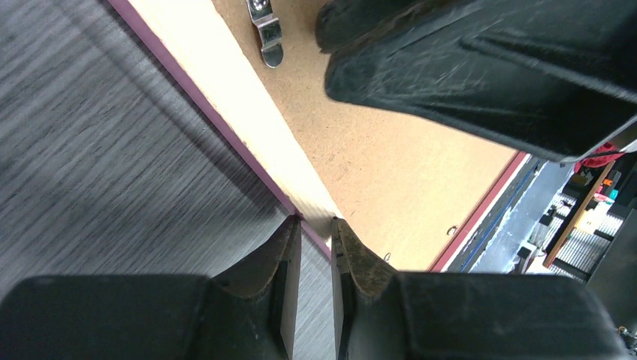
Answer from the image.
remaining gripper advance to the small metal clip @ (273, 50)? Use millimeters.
16 millimeters
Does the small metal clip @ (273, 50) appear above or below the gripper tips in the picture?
above
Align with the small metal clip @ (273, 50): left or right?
left
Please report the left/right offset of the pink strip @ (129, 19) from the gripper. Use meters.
left by 0.044 meters
